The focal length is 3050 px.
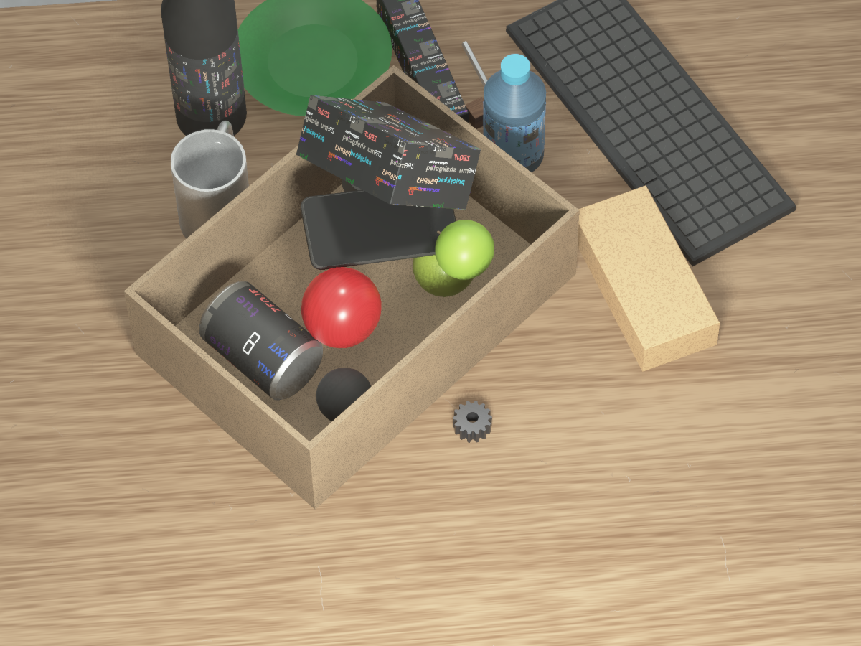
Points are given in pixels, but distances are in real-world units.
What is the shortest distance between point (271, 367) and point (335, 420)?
124mm

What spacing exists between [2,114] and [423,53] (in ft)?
1.50

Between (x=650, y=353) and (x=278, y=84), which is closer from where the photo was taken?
(x=650, y=353)

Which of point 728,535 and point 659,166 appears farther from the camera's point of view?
point 659,166

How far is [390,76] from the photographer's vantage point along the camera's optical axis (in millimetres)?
3140

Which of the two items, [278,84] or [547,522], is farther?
[278,84]

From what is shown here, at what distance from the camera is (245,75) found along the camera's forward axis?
326.6cm

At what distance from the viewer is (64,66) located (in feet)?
10.82

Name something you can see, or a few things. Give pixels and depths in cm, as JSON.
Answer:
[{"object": "box", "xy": [646, 279], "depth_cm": 309.4}]

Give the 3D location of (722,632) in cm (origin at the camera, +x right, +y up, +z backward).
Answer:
(28.2, -29.8, -293.7)

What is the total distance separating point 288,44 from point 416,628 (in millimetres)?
711

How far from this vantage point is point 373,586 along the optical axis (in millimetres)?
2967

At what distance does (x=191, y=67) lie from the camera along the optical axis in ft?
10.26

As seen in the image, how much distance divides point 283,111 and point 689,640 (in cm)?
73.4

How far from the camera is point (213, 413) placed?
305.0cm

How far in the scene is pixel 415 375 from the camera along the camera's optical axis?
9.820 feet

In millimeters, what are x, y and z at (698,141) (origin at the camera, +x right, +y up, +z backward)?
(283, 192, -3217)

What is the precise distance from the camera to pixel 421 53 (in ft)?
10.64
